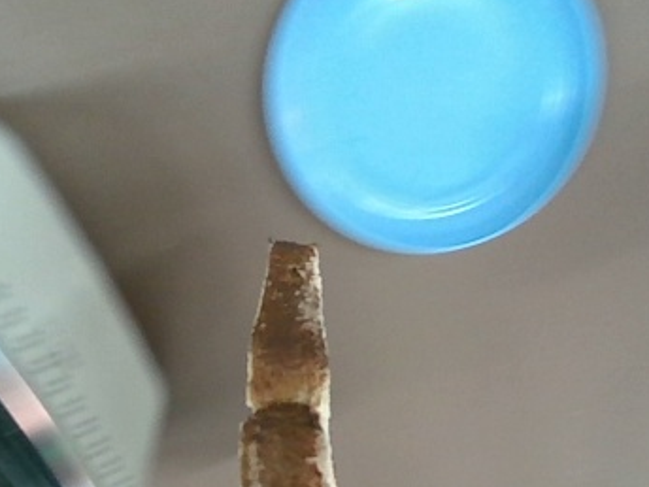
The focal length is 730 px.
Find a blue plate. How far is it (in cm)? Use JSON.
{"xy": [432, 74], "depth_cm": 44.6}
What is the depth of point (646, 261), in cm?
52.5
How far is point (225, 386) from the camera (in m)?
0.529
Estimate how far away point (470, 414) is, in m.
0.563
